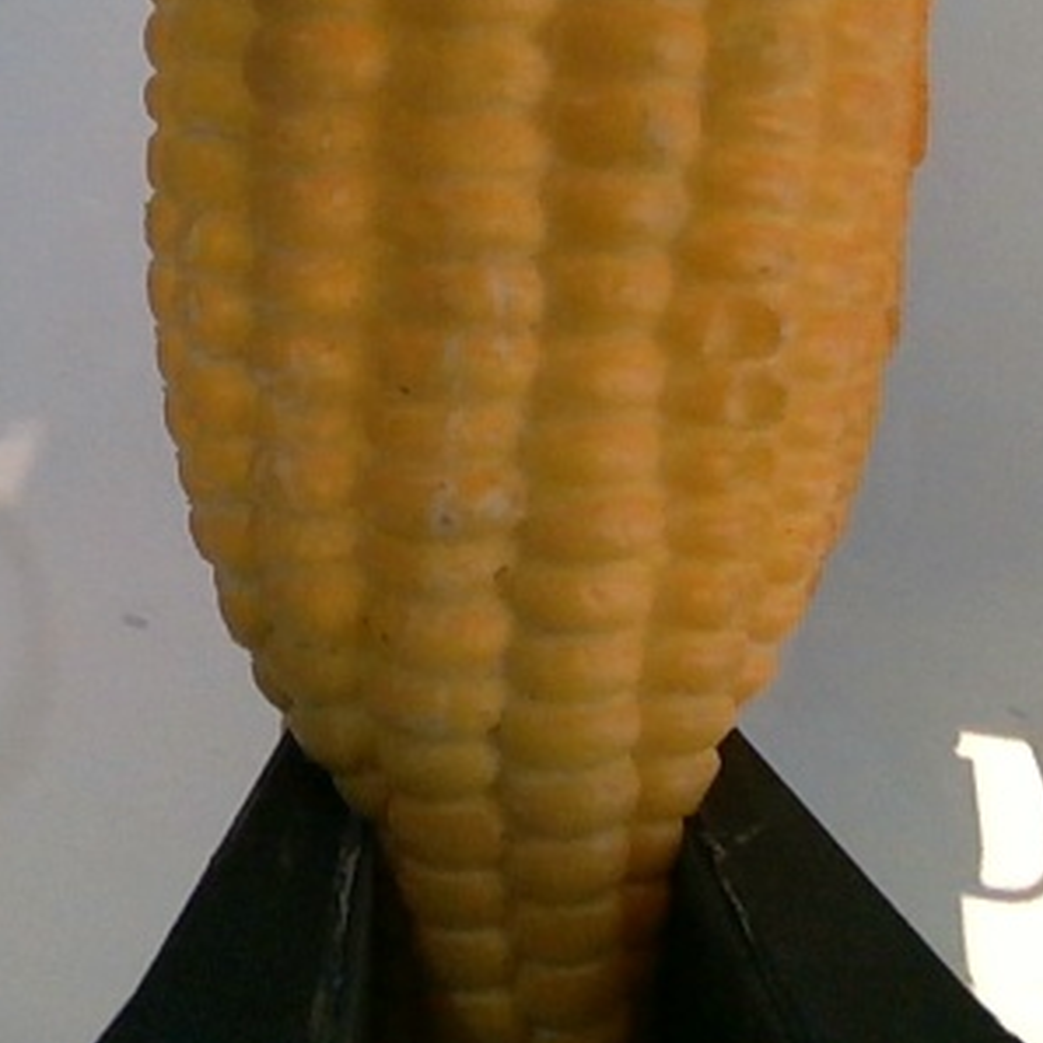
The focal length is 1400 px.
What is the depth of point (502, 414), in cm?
6.8
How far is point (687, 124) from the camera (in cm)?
6.6
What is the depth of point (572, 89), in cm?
6.6
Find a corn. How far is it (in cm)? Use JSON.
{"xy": [547, 229], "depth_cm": 6.7}
